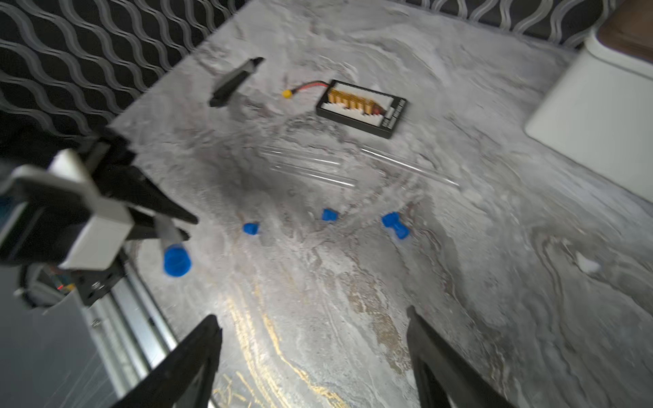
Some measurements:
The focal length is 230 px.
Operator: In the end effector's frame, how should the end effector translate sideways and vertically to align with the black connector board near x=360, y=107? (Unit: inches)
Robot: right 2.8 in; up 1.8 in
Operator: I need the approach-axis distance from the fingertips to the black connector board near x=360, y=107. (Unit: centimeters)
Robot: 35.0 cm
